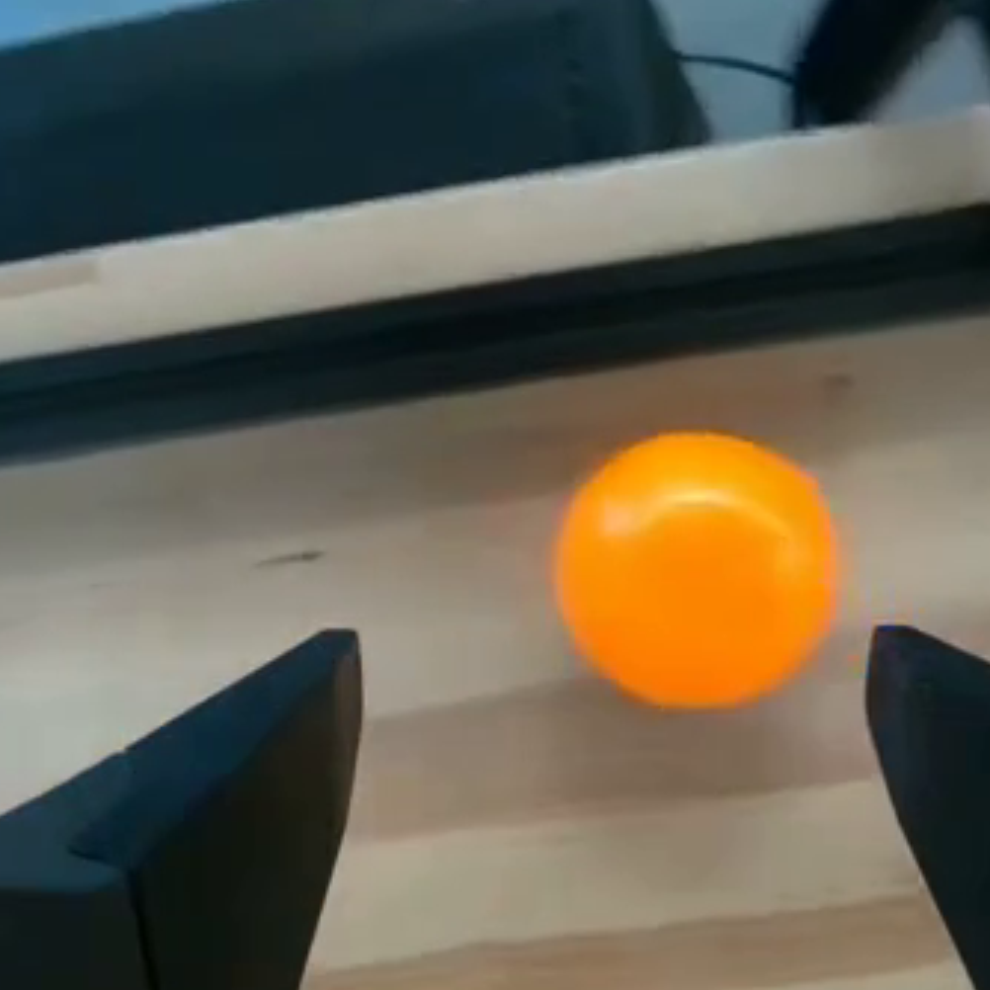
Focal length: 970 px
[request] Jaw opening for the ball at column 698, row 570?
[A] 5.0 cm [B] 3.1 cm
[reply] [A]
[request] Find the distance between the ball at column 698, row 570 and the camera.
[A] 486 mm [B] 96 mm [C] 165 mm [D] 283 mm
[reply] [C]
